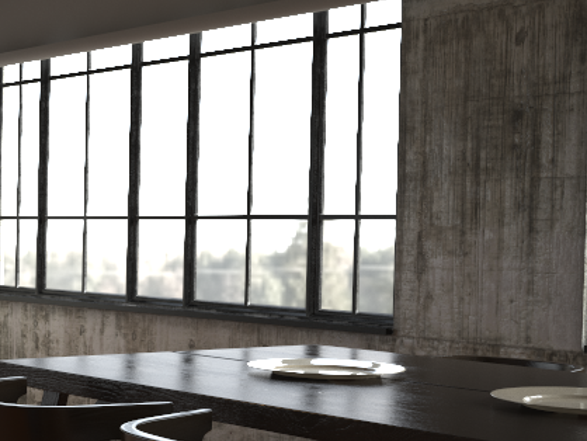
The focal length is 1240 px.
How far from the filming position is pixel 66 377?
12.8 ft

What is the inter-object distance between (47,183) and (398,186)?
11.5 feet

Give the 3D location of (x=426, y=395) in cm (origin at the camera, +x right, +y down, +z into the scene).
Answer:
(38, 50, 360)

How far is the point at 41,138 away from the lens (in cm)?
923

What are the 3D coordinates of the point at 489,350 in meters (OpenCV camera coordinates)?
(0.97, 0.65, 6.22)

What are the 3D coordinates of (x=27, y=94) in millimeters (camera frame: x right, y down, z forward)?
(-2031, -959, 9439)

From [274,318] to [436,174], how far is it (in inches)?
55.4

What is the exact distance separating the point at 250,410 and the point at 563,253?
9.83 feet

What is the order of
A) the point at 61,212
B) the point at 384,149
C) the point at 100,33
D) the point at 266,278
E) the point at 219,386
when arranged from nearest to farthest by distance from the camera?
the point at 219,386 → the point at 384,149 → the point at 266,278 → the point at 100,33 → the point at 61,212

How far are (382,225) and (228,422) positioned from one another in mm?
3607

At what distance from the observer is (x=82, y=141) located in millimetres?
8915

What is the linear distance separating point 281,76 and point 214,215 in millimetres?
1004

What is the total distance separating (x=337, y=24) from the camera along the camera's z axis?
23.5ft

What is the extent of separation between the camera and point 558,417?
3195 millimetres

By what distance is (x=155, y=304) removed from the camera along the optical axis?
8.20 metres

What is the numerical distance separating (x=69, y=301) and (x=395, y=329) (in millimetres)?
2956

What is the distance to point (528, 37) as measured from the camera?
613 cm

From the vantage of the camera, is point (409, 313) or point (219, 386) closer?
point (219, 386)

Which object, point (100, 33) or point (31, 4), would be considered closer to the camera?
point (100, 33)

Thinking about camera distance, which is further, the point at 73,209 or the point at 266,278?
the point at 73,209

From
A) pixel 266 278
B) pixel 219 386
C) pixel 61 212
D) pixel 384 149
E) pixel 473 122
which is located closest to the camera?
pixel 219 386

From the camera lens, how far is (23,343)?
9203 millimetres

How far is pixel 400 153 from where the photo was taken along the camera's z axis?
6666 mm
